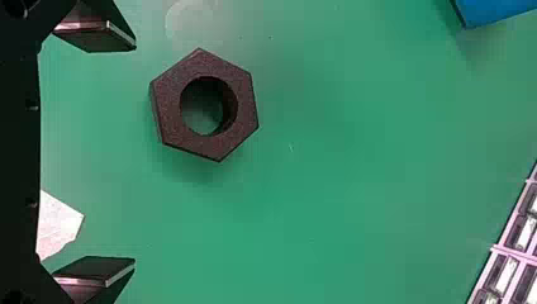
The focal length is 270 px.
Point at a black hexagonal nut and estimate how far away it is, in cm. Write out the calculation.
Position in the image: (202, 66)
Edges: (161, 139), (250, 75)
Size in the image = sqrt((250 - 161)^2 + (139 - 75)^2) = 110 px
Physical size: about 9.7 cm
Distance = focal length * physical size / size in the image = 270 * 9.7 / 110 = 23.8 cm
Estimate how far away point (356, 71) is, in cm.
36.6
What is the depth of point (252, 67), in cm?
30.7
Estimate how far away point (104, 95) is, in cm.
25.2
